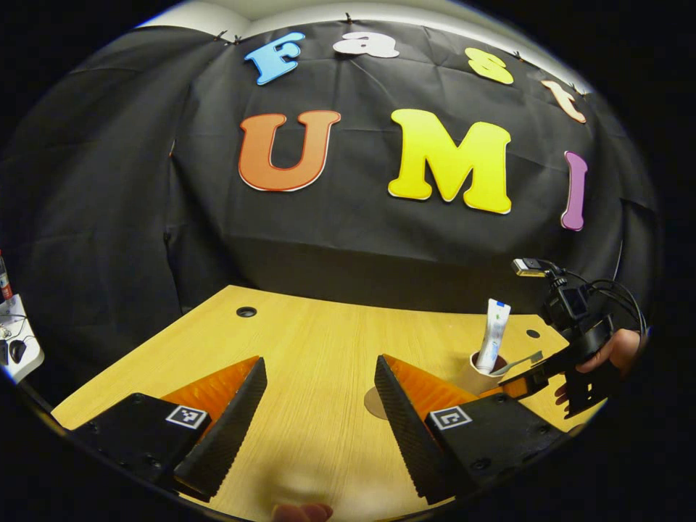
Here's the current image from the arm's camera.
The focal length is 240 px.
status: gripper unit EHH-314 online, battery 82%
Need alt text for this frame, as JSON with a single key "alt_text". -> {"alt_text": "Fisheye view of two gripper jaws over a wooden table, with colorful letters on a black curtain behind it"}
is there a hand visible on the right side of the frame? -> Yes, at the right edge.
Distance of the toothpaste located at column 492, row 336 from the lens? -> 28.2 cm
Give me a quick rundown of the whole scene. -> A fisheye camera looks out over a light wooden table, with two black and orange gripper jaws in the foreground. On the right, a hand holds a black device with cables near a cup that has a white and blue tube standing in it. Behind the table hangs a black curtain with big colorful letters on it.
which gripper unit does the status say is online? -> The status says gripper unit EHH-314 is online.
